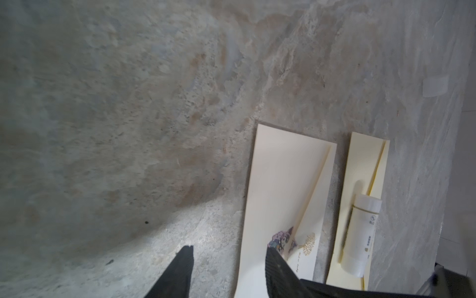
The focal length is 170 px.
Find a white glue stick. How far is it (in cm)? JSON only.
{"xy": [366, 209], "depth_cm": 19.7}
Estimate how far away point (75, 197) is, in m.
0.088
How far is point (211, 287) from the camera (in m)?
0.133
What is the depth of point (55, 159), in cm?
8.3
